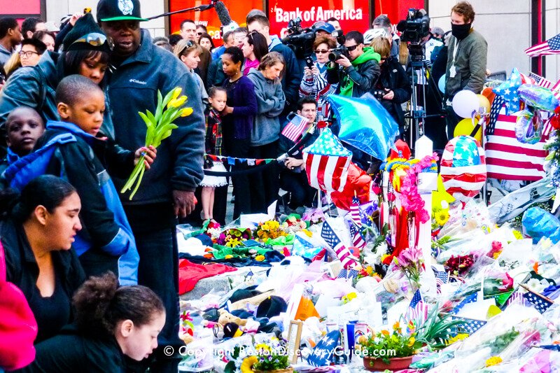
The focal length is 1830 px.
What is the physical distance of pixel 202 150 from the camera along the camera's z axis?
29.0ft

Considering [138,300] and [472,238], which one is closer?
[138,300]

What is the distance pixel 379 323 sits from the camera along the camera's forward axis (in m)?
10.1

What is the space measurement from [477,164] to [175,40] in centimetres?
625

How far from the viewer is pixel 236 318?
33.7 feet

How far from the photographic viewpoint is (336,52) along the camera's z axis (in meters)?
17.9

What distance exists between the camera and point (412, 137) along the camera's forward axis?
1926cm

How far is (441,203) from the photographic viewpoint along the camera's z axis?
1312cm

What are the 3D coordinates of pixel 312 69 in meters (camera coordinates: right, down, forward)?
(0.32, -1.16, 18.20)

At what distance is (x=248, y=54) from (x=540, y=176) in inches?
152

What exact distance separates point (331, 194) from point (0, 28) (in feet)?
15.0

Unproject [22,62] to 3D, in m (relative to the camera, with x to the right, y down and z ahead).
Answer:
(-1.87, -0.90, 13.26)

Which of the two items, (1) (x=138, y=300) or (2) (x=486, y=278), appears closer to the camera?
(1) (x=138, y=300)

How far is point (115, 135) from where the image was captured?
869 cm

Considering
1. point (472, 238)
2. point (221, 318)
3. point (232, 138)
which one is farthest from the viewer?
point (232, 138)

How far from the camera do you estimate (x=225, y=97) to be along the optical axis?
55.5 ft

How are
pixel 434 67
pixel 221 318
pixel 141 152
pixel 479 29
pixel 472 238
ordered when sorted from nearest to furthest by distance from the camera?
pixel 141 152
pixel 221 318
pixel 472 238
pixel 434 67
pixel 479 29

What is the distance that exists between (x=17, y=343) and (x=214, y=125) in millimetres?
12225

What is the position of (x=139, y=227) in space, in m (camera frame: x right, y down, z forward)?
(-0.67, 0.20, 8.69)

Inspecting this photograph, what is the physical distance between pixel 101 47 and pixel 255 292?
12.1 feet

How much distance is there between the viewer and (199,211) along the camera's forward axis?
1720 centimetres

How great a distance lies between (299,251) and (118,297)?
6.60m
